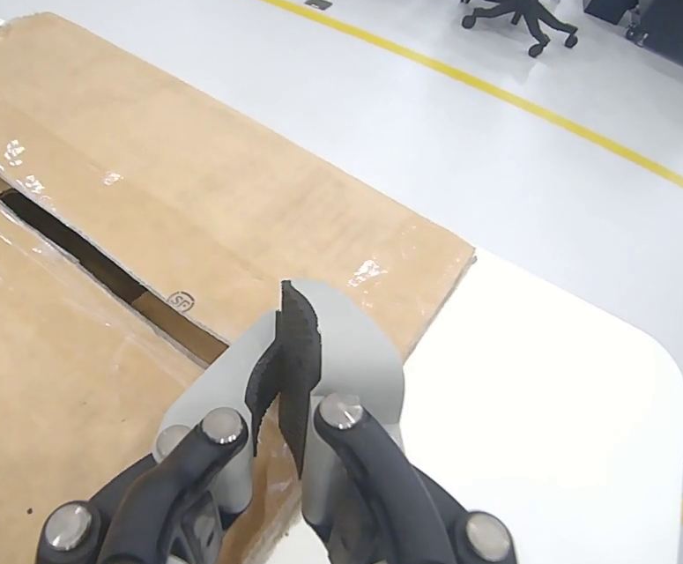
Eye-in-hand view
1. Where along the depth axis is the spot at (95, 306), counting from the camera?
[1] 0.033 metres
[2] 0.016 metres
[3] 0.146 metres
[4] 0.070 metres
3
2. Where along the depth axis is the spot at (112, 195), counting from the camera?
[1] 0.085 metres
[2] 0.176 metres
2
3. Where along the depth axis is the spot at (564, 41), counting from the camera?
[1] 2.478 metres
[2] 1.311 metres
1
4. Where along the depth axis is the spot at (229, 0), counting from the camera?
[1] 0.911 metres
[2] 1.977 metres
2
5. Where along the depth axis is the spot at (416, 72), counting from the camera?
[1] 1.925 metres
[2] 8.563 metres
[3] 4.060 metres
1
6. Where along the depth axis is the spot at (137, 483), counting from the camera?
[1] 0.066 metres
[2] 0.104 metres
1
